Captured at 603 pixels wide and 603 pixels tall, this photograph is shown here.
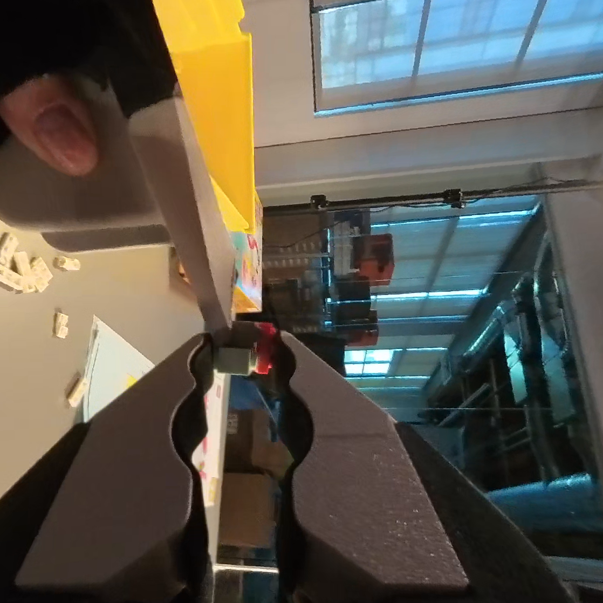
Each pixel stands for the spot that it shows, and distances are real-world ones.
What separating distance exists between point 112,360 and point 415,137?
3.795m

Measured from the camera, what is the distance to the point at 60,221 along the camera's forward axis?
0.116 m

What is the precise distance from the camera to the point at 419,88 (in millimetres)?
3640

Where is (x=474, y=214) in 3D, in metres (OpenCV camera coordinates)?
(1.672, -0.795, 4.840)

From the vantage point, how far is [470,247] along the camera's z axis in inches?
210.27

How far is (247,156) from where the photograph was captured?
509mm

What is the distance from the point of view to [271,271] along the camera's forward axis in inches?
172.90

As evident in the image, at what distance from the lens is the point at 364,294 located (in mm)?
4884

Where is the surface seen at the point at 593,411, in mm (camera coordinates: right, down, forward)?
(1758, 712, 2845)

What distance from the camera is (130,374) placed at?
0.386 metres

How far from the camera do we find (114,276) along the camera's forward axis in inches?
14.67

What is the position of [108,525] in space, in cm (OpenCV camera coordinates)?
(-3.2, 3.7, 6.3)

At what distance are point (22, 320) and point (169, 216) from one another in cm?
19.6

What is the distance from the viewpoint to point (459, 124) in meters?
3.806
